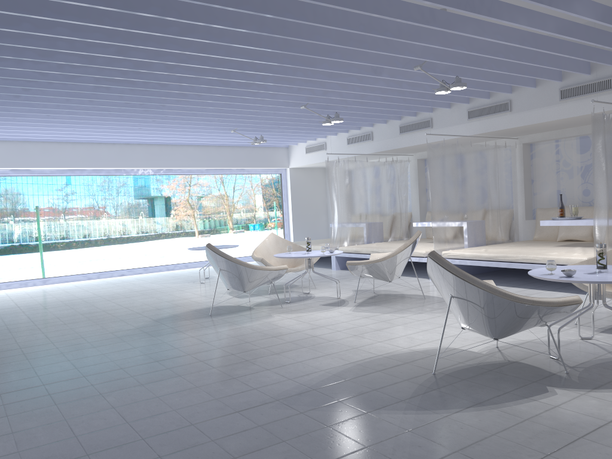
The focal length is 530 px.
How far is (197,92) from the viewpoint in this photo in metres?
6.08

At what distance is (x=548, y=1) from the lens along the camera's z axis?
12.9 ft

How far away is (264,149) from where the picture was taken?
11.4 metres

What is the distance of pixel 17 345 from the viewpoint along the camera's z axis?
4671 millimetres

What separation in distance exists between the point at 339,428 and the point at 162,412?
99 centimetres

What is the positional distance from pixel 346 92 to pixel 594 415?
5167 mm

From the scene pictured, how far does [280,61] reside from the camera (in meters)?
5.07

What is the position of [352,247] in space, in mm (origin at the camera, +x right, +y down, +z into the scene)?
(756, 288, 8650)

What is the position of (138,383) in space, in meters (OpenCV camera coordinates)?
(-1.07, 0.99, 3.39)

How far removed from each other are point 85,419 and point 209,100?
14.9ft

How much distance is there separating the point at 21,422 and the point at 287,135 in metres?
7.86

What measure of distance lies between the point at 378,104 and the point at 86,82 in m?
3.98

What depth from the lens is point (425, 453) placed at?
7.32 ft

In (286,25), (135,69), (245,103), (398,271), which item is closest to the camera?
(286,25)

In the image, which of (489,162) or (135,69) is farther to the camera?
(489,162)

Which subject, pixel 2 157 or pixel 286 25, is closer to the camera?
pixel 286 25

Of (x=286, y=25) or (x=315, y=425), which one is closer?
(x=315, y=425)

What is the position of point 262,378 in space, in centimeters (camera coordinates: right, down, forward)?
(-28, 94, 337)

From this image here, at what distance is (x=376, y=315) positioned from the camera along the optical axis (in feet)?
16.7

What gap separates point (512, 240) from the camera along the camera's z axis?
26.9 feet

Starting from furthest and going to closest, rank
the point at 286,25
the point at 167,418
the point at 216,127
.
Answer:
the point at 216,127 → the point at 286,25 → the point at 167,418

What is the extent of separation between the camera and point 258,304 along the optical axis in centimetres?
606

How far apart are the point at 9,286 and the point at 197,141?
4115 mm
